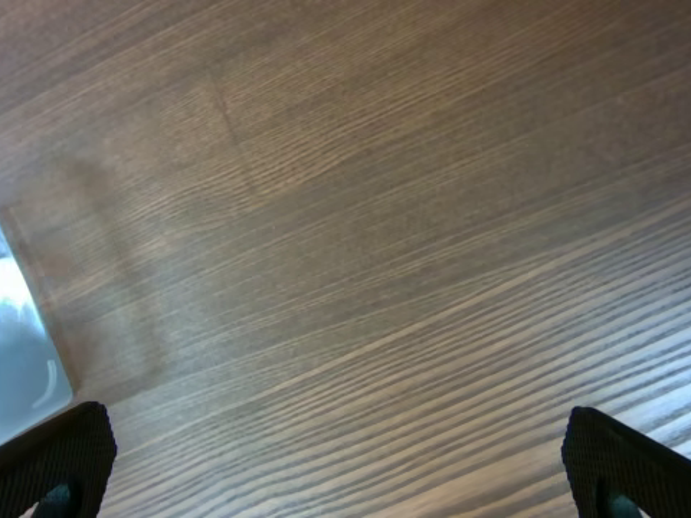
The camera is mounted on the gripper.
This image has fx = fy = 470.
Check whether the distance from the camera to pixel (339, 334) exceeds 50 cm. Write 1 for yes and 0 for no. 0
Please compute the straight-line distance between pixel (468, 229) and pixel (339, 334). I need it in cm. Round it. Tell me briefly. Straight-line distance, pixel (468, 229) to pixel (339, 334): 11 cm.
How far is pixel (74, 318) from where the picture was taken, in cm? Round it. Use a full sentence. Looking through the camera, pixel (74, 318) is about 34 cm away.
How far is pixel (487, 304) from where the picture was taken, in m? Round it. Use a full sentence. The depth of pixel (487, 304) is 0.31 m.
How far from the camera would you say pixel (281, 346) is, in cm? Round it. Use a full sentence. Pixel (281, 346) appears at a camera distance of 32 cm.
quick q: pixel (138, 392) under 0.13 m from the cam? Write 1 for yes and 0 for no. 0
